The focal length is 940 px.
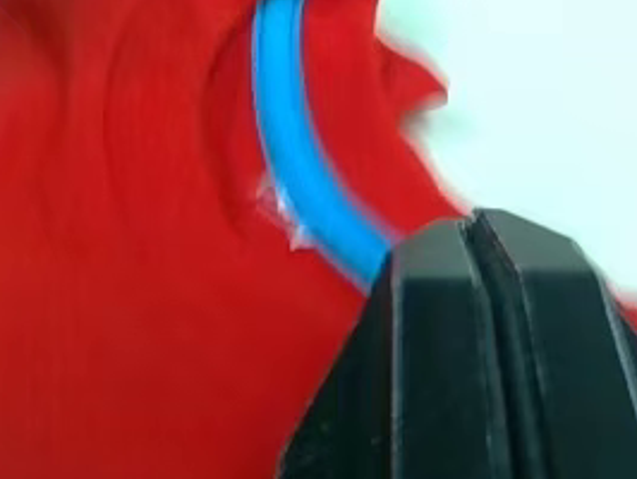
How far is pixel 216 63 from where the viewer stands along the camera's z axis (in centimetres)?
16.5

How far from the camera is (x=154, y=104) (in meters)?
0.158

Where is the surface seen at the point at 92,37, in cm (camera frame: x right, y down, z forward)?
(-3.9, -3.5, 16.5)

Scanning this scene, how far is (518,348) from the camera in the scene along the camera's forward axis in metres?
0.066

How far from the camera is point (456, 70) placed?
0.201 meters

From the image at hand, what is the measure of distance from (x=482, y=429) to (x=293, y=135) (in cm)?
10.2

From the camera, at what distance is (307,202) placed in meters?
0.150

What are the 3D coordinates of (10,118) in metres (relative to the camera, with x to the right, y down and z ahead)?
(-0.050, -0.020, 0.159)

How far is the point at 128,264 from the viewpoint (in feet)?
0.460

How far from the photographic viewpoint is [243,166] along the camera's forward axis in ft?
0.508

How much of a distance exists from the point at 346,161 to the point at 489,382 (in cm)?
9.5

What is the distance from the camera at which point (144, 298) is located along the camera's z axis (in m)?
0.136

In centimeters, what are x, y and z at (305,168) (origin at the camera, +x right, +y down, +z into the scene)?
(-0.2, -1.2, 15.4)

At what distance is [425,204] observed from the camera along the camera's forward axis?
0.153 meters
